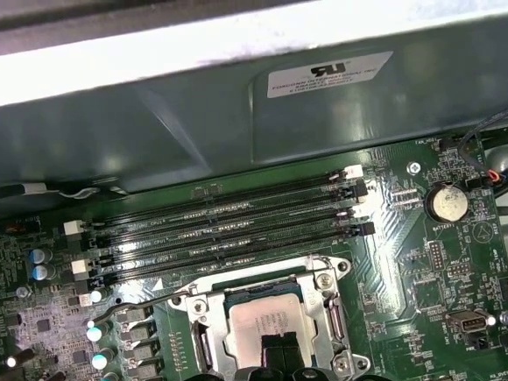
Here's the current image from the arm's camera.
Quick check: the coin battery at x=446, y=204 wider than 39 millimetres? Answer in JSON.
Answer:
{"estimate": false}
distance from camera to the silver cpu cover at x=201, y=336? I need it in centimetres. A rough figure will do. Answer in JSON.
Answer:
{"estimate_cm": 19}
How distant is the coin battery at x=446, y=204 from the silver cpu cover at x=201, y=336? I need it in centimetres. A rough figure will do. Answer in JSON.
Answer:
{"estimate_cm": 15}
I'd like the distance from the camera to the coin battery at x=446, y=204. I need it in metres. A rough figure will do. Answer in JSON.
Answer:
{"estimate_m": 0.19}
